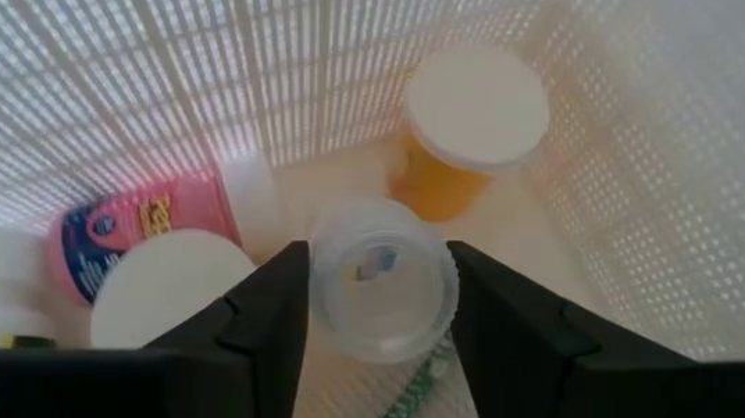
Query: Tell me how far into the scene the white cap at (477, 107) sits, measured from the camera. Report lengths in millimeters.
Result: approx. 154 millimetres
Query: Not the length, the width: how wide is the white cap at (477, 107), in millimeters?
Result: approx. 50 millimetres
